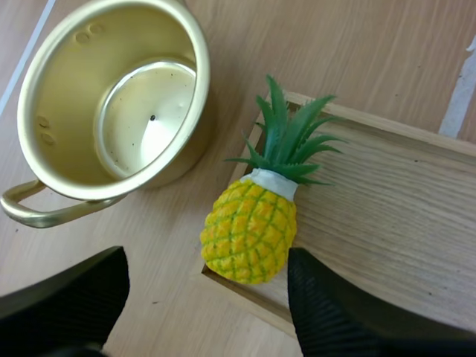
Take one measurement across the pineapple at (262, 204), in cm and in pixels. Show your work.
Physical size ≈ 11.8 cm
Edge pixels: (229, 278), (308, 103)
Size in pixels = √((308 − 229)² + (278 − 103)²) = 192 px
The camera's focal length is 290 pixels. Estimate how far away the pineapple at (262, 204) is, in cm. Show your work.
Distance from the camera = focal length × physical size / size in pixels = 290 × 11.8 / 192 = 17.8 cm
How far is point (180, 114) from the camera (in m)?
0.267
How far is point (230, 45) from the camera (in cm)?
27.1
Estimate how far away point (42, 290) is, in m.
0.074
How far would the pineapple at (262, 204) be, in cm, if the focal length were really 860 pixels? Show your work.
Distance from the camera = focal length × physical size / size in pixels = 860 × 11.8 / 192 = 52.9 cm
